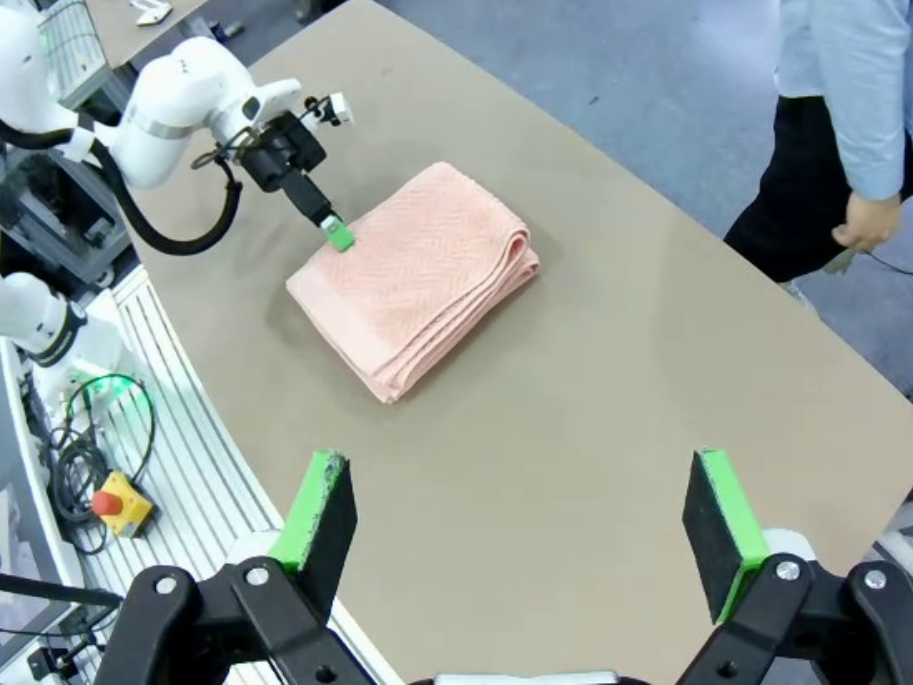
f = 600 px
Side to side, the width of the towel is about 246 millimeters.
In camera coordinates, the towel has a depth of 672 millimeters.
